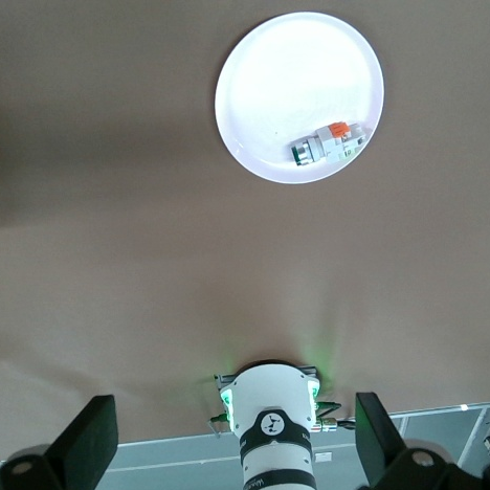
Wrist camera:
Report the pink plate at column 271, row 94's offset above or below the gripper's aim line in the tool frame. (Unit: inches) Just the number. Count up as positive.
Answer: 7.9
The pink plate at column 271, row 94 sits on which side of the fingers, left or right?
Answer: right
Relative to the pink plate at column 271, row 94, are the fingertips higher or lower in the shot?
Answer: lower
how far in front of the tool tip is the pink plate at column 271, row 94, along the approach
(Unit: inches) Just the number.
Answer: 12.2
